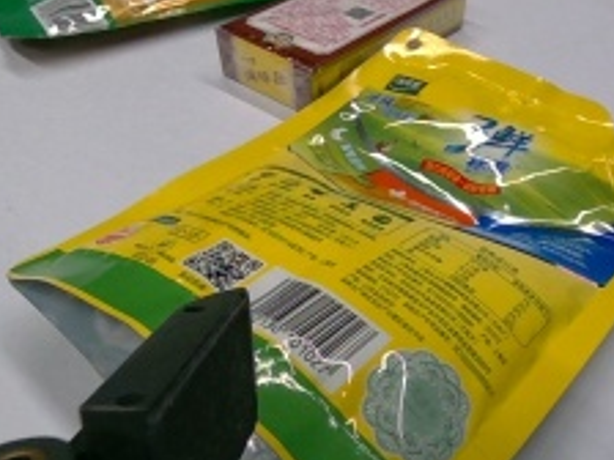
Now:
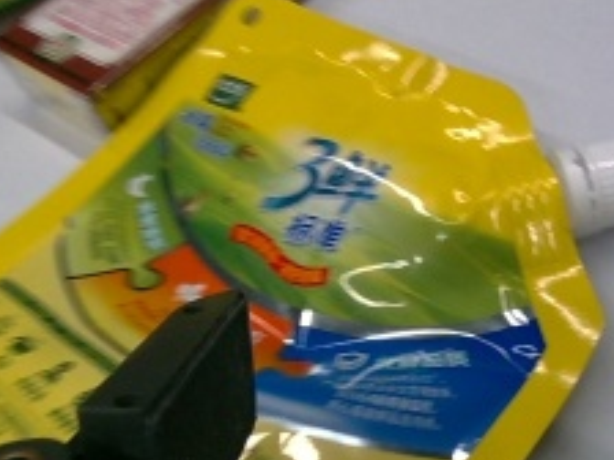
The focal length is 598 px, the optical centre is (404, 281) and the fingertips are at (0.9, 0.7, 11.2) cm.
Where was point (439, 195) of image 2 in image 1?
[569, 155]
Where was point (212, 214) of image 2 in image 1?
[404, 153]
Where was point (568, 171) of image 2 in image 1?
out of view
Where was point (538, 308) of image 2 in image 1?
out of view
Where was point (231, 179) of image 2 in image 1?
[417, 133]
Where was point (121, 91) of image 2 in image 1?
[326, 74]
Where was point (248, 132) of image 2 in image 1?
[427, 108]
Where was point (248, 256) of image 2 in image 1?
[436, 177]
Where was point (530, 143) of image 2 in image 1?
out of view
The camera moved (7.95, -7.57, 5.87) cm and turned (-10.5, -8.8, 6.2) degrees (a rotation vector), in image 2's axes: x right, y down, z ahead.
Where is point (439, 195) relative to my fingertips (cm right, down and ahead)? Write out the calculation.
Same point in image 1: (569, 155)
Lens distortion: small
With the camera's turn undone = (569, 155) rotated by (10.5, 8.8, -6.2) degrees = (664, -2)
Parallax in x = 664 - 439 = 225 px
Pixels from centre = 664 - 404 = 260 px
Depth = (focal length · move right - pixels from centre · move ahead) / parallax = (598 · 7.95 - 260 · 5.87) / 225 = (4754.1 - 1526.2) / 225 = 3227.9 / 225 = 14.3 cm
Right of the camera = (x - centre x) · depth / focal length = (439 - 404) · 14.3 / 598 = 0.8 cm
Down from the camera = (y - centre y) · depth / focal length = (195 - 281) · 14.3 / 598 = -2.1 cm
Offset = (right, down, depth) - fingertips = (0.8, -2.1, 14.3) - (0.9, 0.7, 11.2) = (-0.1, -2.8, 3.1) cm
Between the fingers? no
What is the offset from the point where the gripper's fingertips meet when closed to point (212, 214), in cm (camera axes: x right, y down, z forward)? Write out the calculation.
Same point in image 1: (404, 153)
Lens distortion: small
With the camera's turn undone = (404, 153) rotated by (10.5, 8.8, -6.2) degrees = (478, 26)
Parallax in x = 478 - 212 = 266 px
Pixels from centre = 478 - 404 = 74 px
Depth = (focal length · move right - pixels from centre · move ahead) / parallax = (598 · 7.95 - 74 · 5.87) / 266 = (4754.1 - 434.38) / 266 = 4319.72 / 266 = 16.2 cm
Right of the camera = (x - centre x) · depth / focal length = (212 - 404) · 16.2 / 598 = -5.2 cm
Down from the camera = (y - centre y) · depth / focal length = (214 - 281) · 16.2 / 598 = -1.8 cm
Offset = (right, down, depth) - fingertips = (-5.2, -1.8, 16.2) - (0.9, 0.7, 11.2) = (-6.1, -2.5, 5.0) cm
Between the fingers? no
